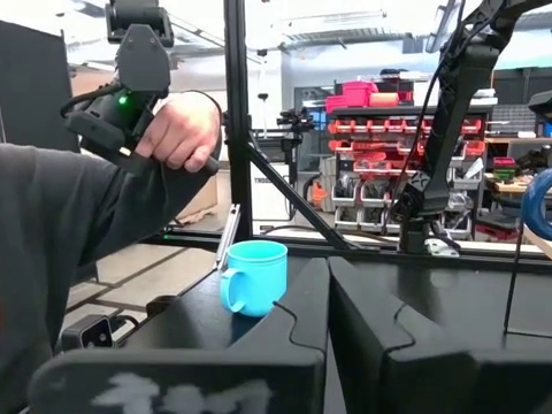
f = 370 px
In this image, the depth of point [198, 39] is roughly 4.61 metres.
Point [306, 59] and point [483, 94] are 3.12 metres apart.
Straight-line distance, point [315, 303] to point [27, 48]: 2.88 metres.
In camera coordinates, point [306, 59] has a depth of 4.91 metres.
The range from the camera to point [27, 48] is 2.31 metres.
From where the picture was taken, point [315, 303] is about 0.07 metres away.
